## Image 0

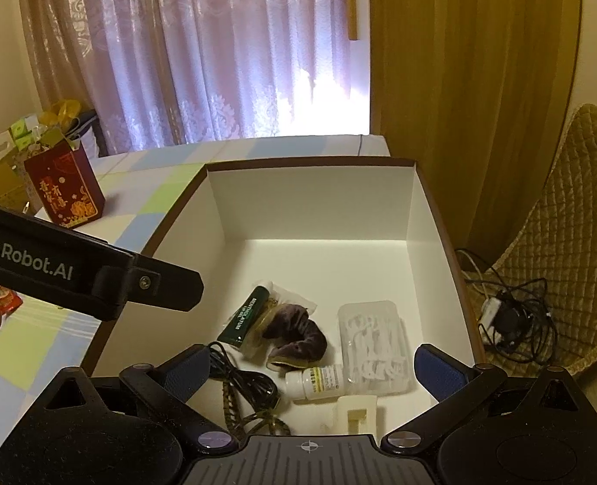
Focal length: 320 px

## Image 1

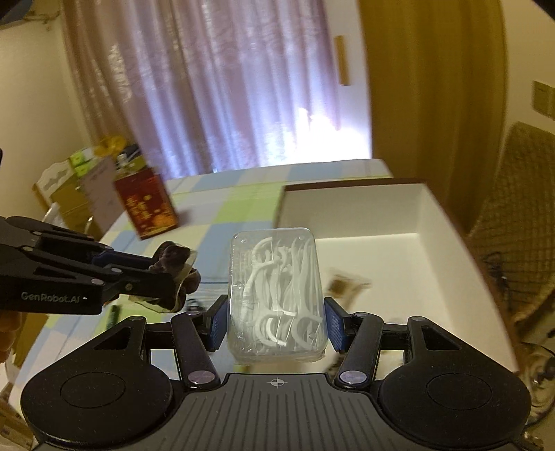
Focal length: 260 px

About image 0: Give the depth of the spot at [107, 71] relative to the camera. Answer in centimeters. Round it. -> 133
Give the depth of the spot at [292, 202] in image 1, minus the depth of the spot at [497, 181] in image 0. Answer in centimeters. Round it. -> -27
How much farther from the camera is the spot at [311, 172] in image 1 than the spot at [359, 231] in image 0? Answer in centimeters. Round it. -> 30
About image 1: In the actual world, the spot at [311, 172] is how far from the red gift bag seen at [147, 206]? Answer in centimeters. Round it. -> 44
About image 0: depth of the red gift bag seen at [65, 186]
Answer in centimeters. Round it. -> 46
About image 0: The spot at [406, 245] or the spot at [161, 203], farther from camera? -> spot at [161, 203]
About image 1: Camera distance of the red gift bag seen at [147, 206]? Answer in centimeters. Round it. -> 54
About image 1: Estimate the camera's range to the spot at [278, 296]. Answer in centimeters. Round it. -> 13
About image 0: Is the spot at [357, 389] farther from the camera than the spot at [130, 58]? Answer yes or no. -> No.
